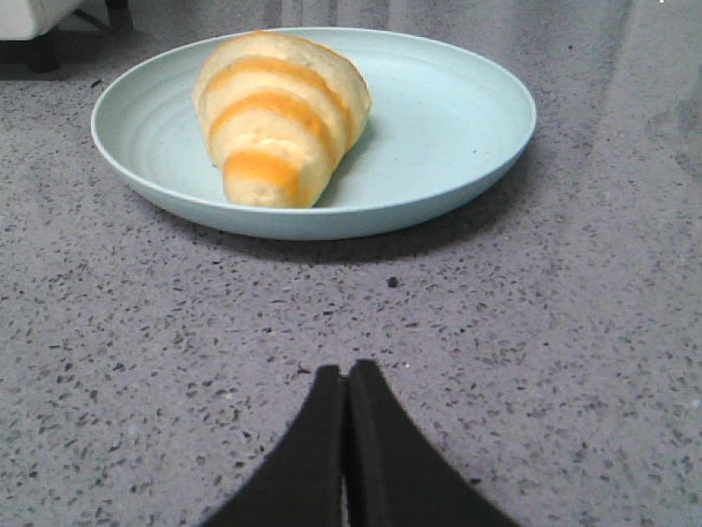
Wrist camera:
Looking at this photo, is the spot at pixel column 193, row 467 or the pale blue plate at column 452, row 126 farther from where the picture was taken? The pale blue plate at column 452, row 126
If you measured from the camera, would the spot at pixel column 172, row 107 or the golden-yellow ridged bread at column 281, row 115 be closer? The golden-yellow ridged bread at column 281, row 115
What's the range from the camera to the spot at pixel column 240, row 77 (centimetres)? 23.6 cm
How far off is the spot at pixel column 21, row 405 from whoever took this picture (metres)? 0.163 m
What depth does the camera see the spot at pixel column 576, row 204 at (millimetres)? 241 mm
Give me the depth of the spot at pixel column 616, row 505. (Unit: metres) 0.140 m
